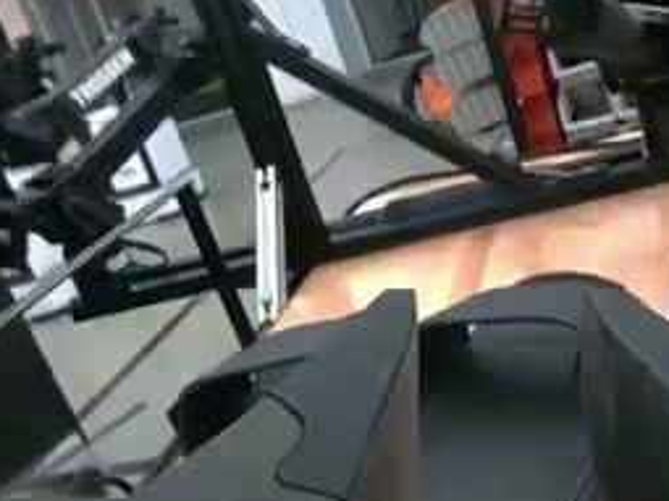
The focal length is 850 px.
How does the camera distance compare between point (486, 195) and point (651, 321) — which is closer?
point (651, 321)

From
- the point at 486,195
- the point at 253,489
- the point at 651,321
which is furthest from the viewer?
the point at 486,195

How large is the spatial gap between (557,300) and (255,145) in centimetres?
49.2

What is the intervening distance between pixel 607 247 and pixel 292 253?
0.310 metres

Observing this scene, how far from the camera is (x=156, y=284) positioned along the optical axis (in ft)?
2.961

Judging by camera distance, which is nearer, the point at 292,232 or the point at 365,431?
the point at 365,431

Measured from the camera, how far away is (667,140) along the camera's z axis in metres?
0.715

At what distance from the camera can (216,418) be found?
0.400m

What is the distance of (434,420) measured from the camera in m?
0.364

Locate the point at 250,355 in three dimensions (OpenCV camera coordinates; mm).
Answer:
(-38, 48, 405)

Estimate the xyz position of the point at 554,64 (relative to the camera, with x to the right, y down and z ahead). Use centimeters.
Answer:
(61.4, -51.7, 228.2)

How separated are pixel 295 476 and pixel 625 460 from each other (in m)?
0.041

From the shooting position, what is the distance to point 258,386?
0.393m

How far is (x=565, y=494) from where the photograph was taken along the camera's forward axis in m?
0.297

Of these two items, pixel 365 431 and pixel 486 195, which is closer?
pixel 365 431

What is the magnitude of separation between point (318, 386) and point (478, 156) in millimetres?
709

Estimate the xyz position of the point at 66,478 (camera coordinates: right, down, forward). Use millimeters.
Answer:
(-727, 622, 2467)

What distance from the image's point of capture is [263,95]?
786mm

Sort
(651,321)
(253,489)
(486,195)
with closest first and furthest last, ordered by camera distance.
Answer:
(253,489)
(651,321)
(486,195)

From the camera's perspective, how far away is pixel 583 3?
21.03 inches

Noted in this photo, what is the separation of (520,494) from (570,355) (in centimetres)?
6.3

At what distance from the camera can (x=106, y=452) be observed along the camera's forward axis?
8.220ft

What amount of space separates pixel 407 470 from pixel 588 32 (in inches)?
19.91
